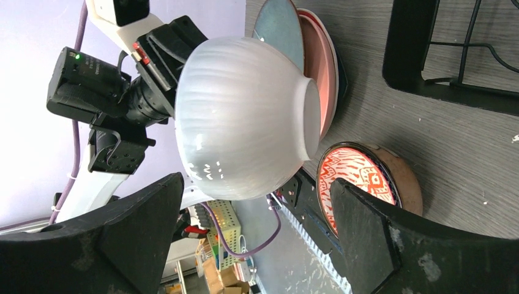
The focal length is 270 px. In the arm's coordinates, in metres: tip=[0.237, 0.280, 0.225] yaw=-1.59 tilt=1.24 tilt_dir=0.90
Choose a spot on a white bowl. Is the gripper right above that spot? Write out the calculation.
White bowl: pixel (247, 111)
Spot straight below the gripper: (476, 143)
Error right in the picture ~ -0.005 m
Error up in the picture ~ 0.036 m
Picture right, in the arm's axes = (cos(yaw), sin(yaw)) = (cos(-1.59), sin(-1.59)) = (-0.019, -1.000)
Picture up, in the arm's axes = (-sin(yaw), cos(yaw)) = (1.000, -0.019)
Move = error right * picture right + error up * picture up = -0.005 * (-0.019, -1.000) + 0.036 * (1.000, -0.019) = (0.036, 0.004) m
Target = tip + move = (0.237, 0.280) + (0.036, 0.004) = (0.273, 0.284) m
Distance to move = sqrt(0.036**2 + 0.004**2) = 0.036 m
Lined up (within 0.02 m)? 0.036 >= 0.02, so no
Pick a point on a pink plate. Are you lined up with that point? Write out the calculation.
Pink plate: pixel (319, 68)
Spot straight below the gripper: (476, 143)
Error right in the picture ~ -0.160 m
Error up in the picture ~ 0.064 m
Picture right, in the arm's axes = (cos(yaw), sin(yaw)) = (cos(-1.59), sin(-1.59)) = (-0.019, -1.000)
Picture up, in the arm's axes = (-sin(yaw), cos(yaw)) = (1.000, -0.019)
Move = error right * picture right + error up * picture up = -0.160 * (-0.019, -1.000) + 0.064 * (1.000, -0.019) = (0.067, 0.159) m
Target = tip + move = (0.237, 0.280) + (0.067, 0.159) = (0.304, 0.439) m
Distance to move = sqrt(0.067**2 + 0.159**2) = 0.173 m
Lined up (within 0.02 m)? 0.173 >= 0.02, so no
